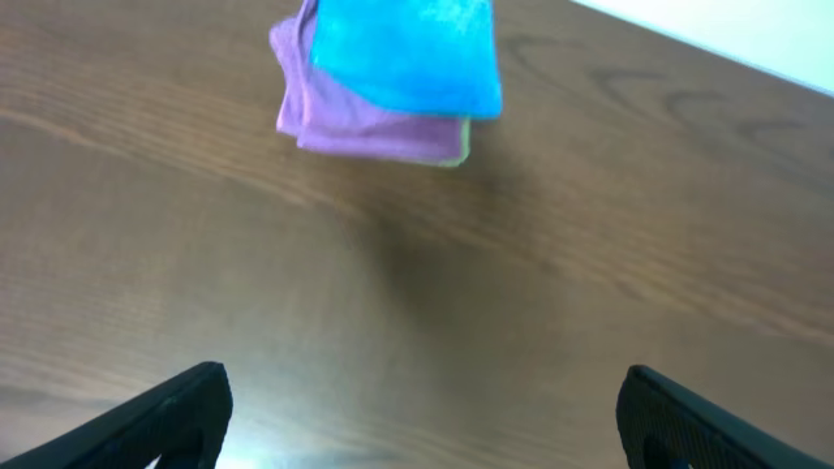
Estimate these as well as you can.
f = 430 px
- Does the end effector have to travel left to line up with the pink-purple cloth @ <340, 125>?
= Yes.
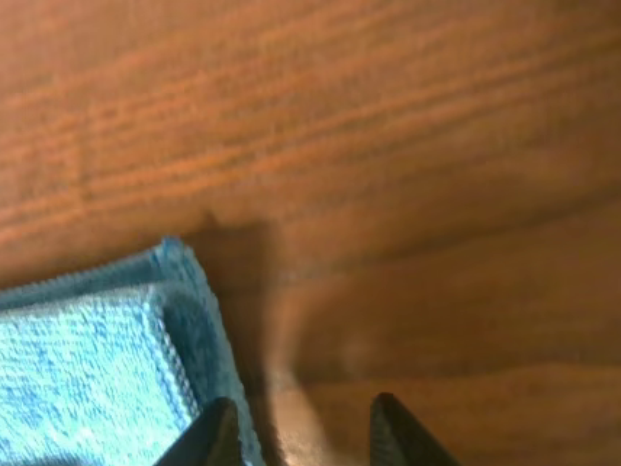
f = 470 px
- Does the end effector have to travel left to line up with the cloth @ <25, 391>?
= Yes.
